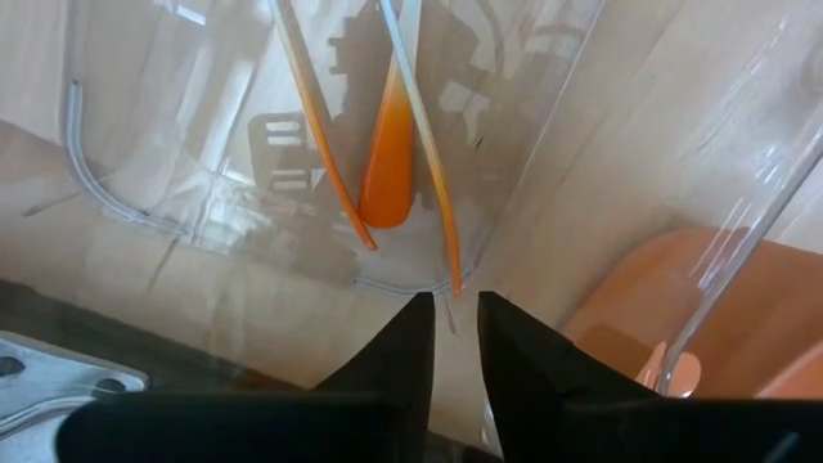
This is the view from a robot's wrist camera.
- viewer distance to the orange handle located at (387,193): 14.2 centimeters
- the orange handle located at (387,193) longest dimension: 4.7 centimeters
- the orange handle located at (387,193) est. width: 1.4 centimeters
